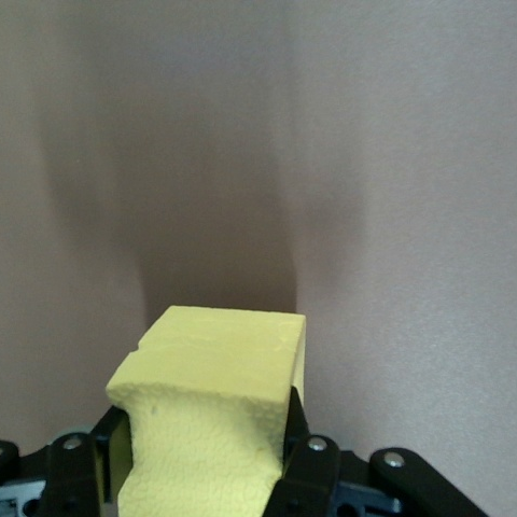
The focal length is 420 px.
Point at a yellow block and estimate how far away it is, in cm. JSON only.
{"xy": [204, 387], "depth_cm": 12.8}
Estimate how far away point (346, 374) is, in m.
0.194
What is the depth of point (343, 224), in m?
0.179
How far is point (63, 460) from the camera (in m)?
0.107
